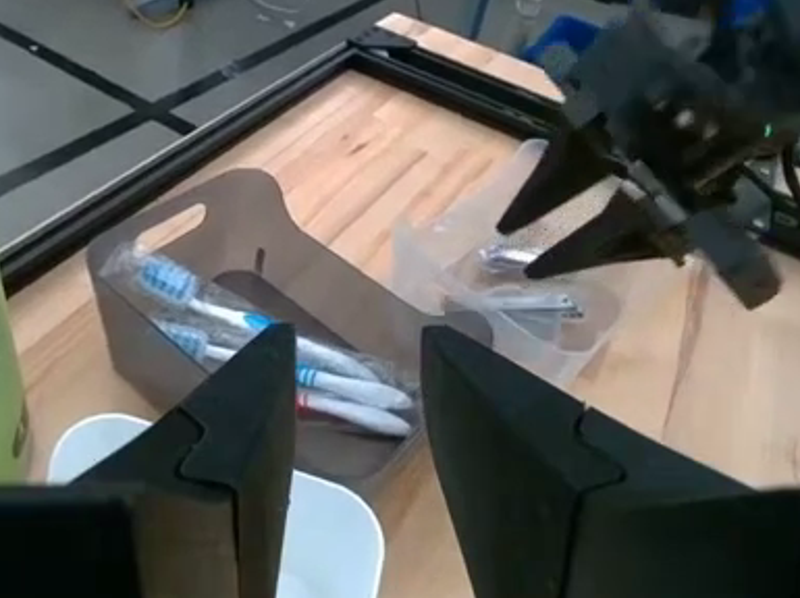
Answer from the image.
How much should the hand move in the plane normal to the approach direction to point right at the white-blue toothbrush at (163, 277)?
left 3.4 in, down 3.4 in

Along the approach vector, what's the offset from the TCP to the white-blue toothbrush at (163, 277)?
about 9.5 in

